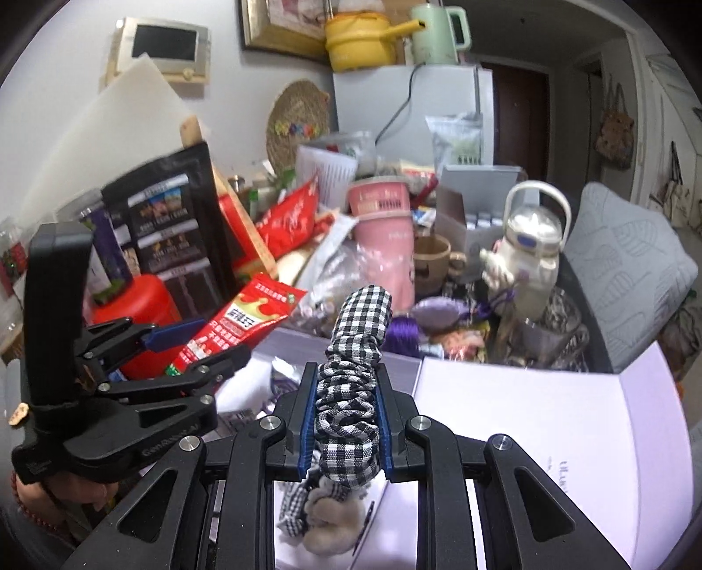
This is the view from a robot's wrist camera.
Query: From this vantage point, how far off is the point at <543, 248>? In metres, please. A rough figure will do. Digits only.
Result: 0.26
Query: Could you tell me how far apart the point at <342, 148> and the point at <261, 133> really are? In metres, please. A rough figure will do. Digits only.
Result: 0.31
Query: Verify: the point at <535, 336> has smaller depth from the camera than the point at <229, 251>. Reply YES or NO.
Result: YES.
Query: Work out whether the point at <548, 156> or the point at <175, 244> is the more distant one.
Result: point at <548, 156>
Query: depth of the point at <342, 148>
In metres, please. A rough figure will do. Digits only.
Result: 0.43
